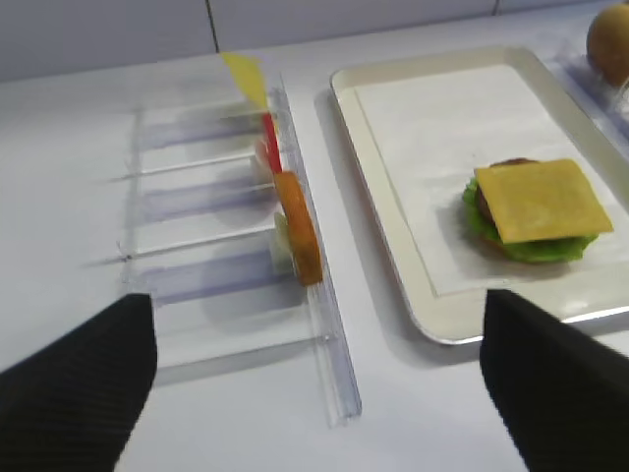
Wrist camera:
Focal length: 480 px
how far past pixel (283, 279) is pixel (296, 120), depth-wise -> about 13.6 centimeters
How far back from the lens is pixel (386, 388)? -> about 36.4 centimeters
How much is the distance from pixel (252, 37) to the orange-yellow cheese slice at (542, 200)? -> about 43.3 centimeters
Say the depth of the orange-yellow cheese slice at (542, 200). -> about 41.4 centimeters
